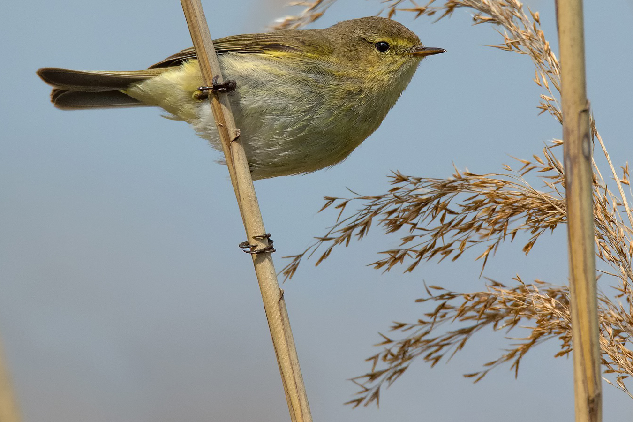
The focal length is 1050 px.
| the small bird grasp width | 3.9 cm |
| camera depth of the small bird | 27.7 cm |
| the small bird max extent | 10.8 cm |
